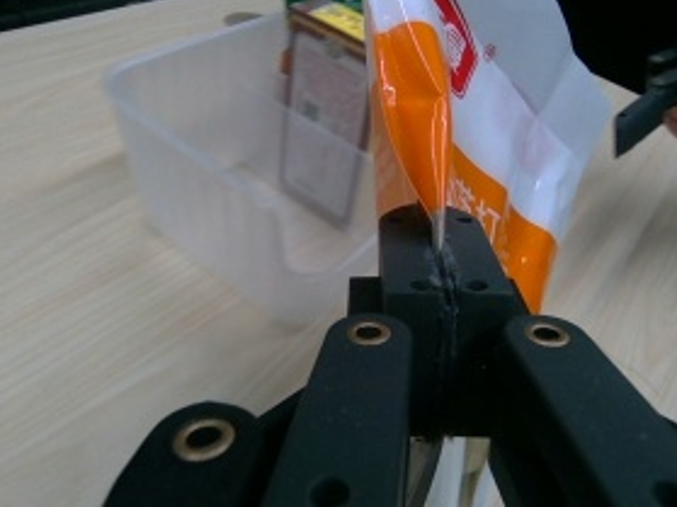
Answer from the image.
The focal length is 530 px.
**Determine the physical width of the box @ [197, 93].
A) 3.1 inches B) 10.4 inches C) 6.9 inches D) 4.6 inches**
D

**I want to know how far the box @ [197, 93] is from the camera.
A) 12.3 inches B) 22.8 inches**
A

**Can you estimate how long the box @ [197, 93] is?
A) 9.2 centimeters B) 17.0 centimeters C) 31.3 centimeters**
B

